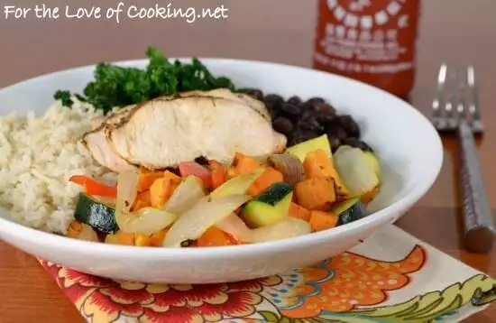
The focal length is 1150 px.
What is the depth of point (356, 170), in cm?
66.1
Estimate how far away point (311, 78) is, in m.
0.79
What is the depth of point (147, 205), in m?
0.61
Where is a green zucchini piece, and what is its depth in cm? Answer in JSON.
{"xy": [269, 206], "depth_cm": 58.1}
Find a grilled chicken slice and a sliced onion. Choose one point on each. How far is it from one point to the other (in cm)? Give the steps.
Grilled chicken slice: at (191, 131), depth ≈ 68.1 cm
Sliced onion: at (202, 217), depth ≈ 57.5 cm
Difference in the image plane ≈ 4.7 cm
Depth difference = 68.1 - 57.5 = 10.6 cm
Distance = √(difference in the image plane² + depth difference²) = √(4.7² + 10.6²) = 11.6 cm
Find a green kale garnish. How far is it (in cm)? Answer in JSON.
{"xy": [144, 81], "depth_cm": 72.7}
